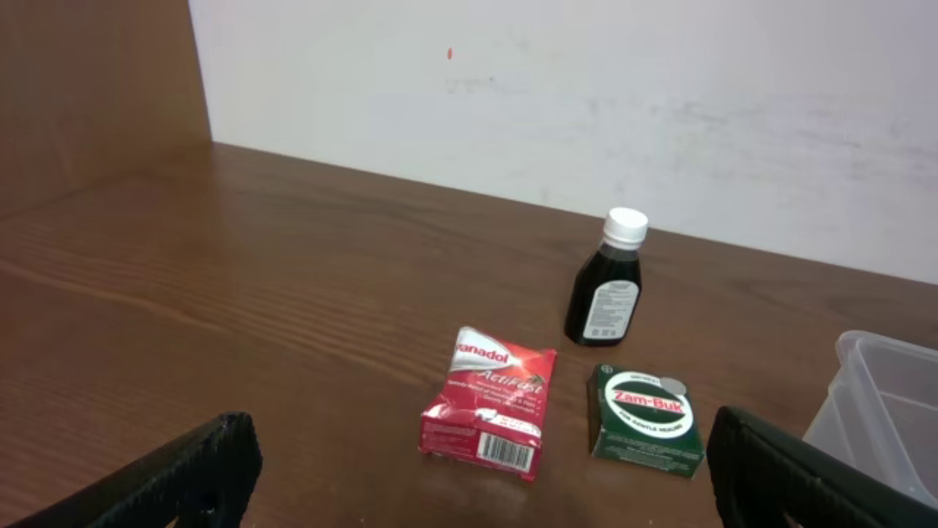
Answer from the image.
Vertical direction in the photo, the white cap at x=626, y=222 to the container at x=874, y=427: down.
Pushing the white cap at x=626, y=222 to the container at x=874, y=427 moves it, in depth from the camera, closer
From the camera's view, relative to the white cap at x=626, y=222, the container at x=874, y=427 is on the right.
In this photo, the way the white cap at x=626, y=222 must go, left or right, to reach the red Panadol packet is left.
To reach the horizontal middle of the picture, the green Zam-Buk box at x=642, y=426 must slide left.
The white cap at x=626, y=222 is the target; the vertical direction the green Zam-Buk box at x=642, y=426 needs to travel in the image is up.
